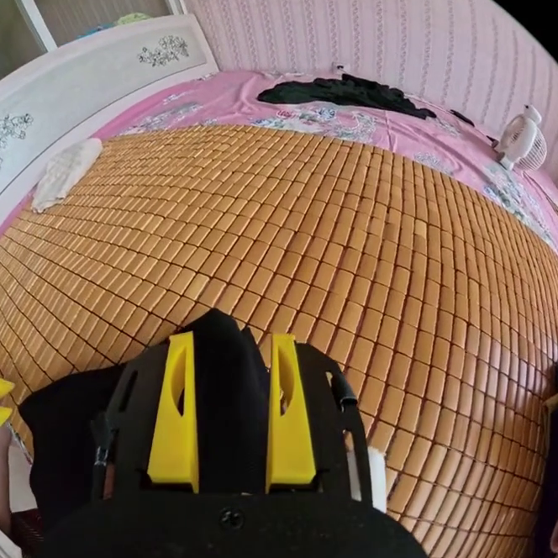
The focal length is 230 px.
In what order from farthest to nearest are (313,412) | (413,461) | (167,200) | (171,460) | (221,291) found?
(167,200) → (221,291) → (413,461) → (313,412) → (171,460)

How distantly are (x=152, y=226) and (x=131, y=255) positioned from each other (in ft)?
0.23

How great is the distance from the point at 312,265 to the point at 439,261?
210 mm

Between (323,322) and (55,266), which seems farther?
(55,266)

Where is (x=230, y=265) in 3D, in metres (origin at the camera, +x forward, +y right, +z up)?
(0.333, -0.068, 0.021)

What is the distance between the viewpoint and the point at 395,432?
0.21 metres

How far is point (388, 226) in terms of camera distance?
384 millimetres

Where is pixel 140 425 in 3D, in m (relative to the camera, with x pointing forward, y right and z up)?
(0.055, -0.043, -0.045)

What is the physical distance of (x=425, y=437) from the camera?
199mm

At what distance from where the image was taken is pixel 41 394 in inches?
7.69

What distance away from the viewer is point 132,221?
0.40 m

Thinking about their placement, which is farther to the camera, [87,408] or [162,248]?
[162,248]

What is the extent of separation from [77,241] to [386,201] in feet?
2.06

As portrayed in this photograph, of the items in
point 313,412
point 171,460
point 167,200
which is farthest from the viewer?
point 167,200

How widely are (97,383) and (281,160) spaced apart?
54.3 centimetres

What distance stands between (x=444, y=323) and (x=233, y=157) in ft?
1.73

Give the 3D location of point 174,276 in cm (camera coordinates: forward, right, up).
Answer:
(32.2, -15.0, 0.7)

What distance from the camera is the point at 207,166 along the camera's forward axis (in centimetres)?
50.0

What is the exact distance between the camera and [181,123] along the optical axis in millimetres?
730

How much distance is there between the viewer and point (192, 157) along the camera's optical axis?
537mm

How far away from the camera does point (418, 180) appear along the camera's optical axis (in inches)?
18.78

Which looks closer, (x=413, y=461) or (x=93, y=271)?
(x=413, y=461)

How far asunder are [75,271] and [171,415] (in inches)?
17.73
